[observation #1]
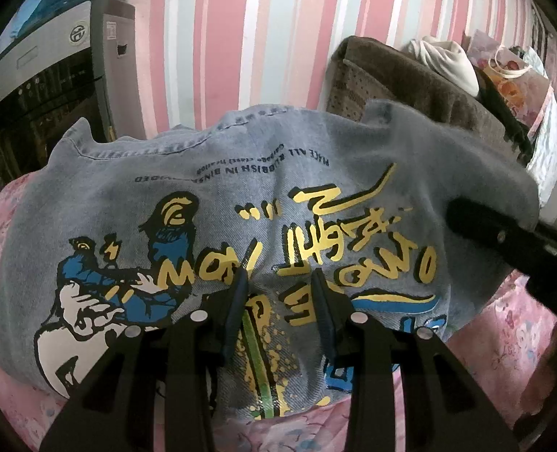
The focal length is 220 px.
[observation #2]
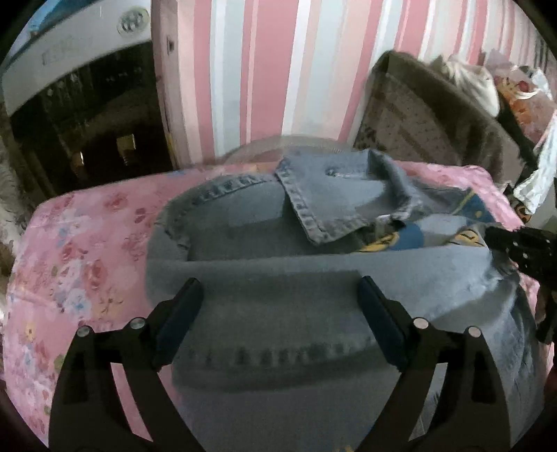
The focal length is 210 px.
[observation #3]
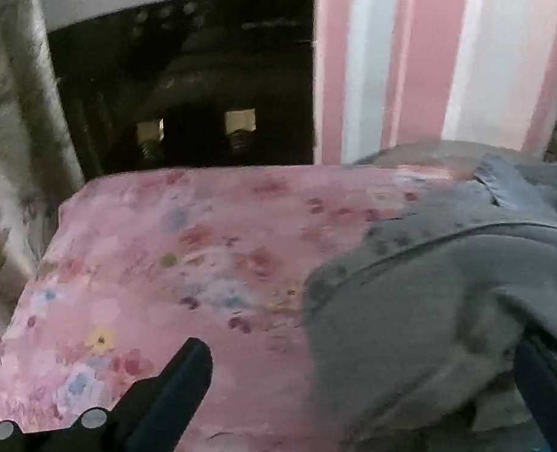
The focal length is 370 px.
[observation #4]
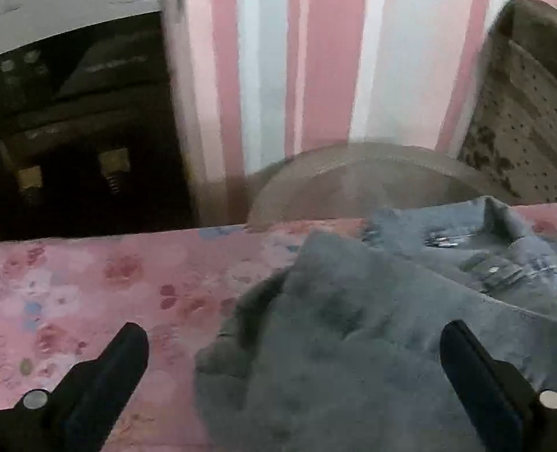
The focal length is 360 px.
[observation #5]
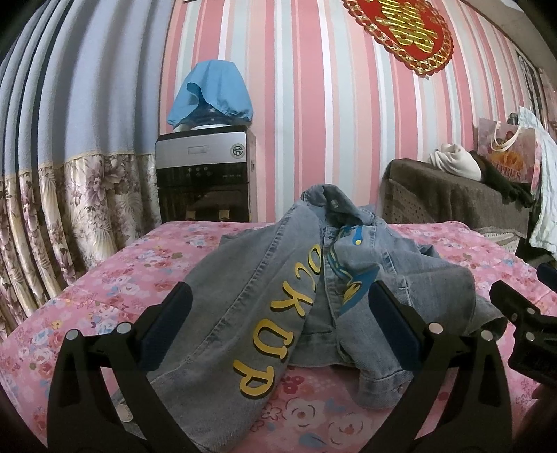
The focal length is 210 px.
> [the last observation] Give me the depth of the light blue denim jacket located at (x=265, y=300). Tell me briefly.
The depth is 9.0 inches.
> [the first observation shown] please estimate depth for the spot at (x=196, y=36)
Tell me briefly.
17.5 inches from the camera.
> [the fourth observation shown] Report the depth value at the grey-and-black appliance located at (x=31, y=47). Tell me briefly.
Around 10.0 inches.
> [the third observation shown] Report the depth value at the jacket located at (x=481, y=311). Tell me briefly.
It's 4.9 inches away.
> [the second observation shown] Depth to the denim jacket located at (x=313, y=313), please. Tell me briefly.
Its depth is about 4.3 inches.
